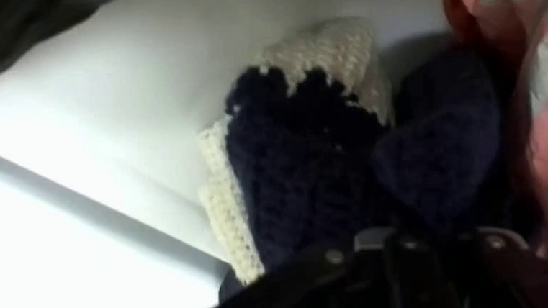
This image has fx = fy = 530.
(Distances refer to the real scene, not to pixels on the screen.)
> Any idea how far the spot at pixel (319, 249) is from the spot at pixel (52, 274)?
around 0.272 metres
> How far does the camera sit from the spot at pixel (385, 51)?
around 0.282 metres
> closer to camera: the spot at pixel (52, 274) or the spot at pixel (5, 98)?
the spot at pixel (5, 98)
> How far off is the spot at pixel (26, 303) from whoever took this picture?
around 0.357 metres
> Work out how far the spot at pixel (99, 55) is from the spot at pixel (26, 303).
around 0.202 metres
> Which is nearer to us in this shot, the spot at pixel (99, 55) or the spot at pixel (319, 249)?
the spot at pixel (319, 249)
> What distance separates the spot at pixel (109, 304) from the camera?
around 0.383 metres
